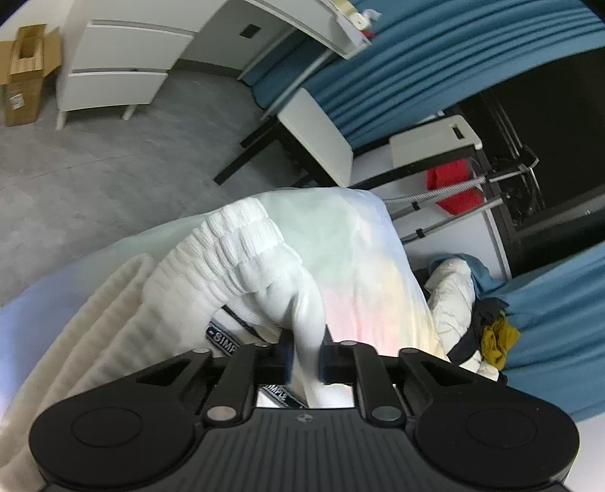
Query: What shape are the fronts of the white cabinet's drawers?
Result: Rectangular
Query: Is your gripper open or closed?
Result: The gripper is open, with a gap between its two fingers.
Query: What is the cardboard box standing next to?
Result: A white drawer cabinet
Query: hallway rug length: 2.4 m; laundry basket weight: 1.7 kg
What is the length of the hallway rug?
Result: The hallway rug is 2.4 m long.
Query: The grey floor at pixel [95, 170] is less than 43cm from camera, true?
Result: no
